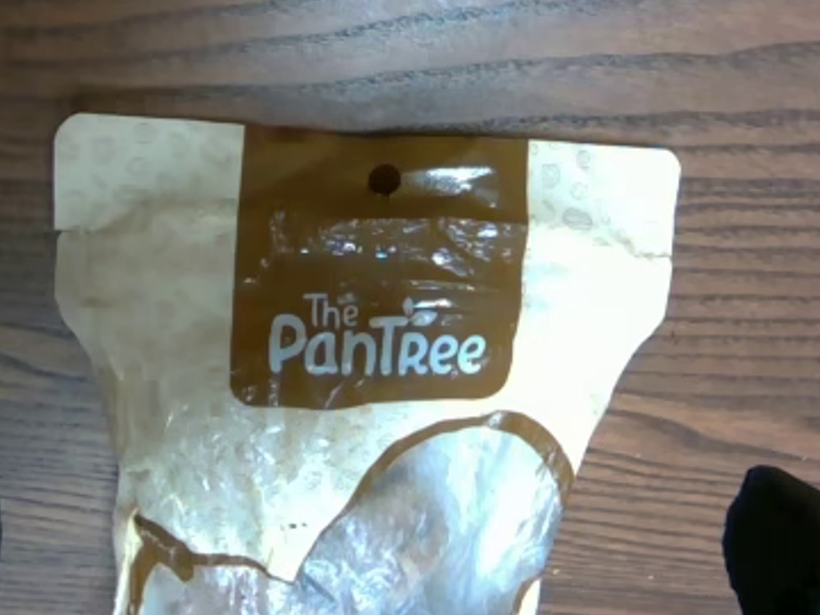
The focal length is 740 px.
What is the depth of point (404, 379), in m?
0.18
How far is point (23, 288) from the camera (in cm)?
19.4
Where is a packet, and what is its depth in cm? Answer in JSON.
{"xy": [363, 304], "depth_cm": 17.3}
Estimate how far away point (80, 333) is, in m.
0.18
